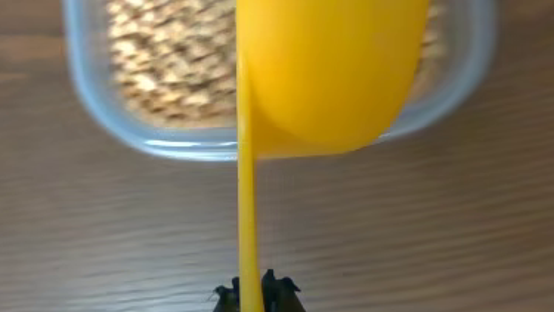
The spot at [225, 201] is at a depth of twenty-five centimetres.
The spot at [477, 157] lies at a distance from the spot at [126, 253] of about nineteen centimetres.
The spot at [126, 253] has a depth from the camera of twenty-five centimetres.
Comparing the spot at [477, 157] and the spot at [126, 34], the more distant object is the spot at [477, 157].
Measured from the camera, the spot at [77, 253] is twenty-five centimetres away.
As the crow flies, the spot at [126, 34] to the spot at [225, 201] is ten centimetres.
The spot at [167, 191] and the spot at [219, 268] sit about five centimetres from each other.
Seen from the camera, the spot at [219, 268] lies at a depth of twenty-five centimetres.
